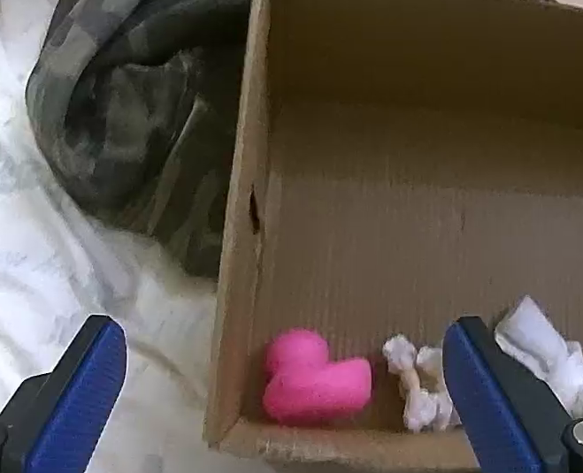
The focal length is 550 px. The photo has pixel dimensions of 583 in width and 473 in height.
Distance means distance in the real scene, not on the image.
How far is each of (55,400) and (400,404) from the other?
0.644ft

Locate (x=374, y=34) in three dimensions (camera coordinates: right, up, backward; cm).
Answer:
(3.9, 9.3, -23.8)

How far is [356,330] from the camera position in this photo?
267mm

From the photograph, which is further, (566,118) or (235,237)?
(566,118)

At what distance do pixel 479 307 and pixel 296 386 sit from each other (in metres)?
0.109

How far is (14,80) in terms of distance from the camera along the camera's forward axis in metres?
0.351

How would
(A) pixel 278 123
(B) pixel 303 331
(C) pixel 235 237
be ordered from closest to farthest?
(C) pixel 235 237 < (B) pixel 303 331 < (A) pixel 278 123

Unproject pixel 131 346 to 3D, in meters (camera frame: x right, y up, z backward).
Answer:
(-0.078, -0.055, -0.256)

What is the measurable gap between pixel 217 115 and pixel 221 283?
13.5cm

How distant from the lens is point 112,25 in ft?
0.890

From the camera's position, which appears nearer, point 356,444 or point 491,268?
point 356,444

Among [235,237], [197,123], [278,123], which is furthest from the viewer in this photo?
[278,123]

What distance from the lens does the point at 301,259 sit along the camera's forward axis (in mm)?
278

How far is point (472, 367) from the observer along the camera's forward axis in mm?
101

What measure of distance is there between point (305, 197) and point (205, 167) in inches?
2.16

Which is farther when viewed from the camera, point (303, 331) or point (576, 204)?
point (576, 204)

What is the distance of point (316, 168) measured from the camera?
29.2cm

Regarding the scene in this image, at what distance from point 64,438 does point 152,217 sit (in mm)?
208

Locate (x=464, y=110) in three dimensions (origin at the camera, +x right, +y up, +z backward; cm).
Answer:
(10.1, 7.1, -29.9)

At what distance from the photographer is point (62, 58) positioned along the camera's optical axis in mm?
261

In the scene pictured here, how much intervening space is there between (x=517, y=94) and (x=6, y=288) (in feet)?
0.985

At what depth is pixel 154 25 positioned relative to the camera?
0.953 feet

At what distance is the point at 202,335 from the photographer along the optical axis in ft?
0.875
